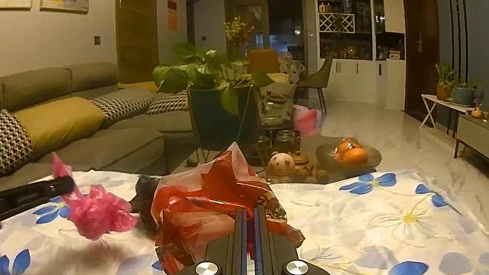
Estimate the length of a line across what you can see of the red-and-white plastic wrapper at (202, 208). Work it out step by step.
True size ≈ 6.9 cm
Edges: (155, 220), (272, 193)
Size in the image = √((272 - 155)² + (220 - 193)²) = 120 px
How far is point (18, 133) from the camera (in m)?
1.00
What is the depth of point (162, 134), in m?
1.63
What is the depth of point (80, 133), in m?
1.46
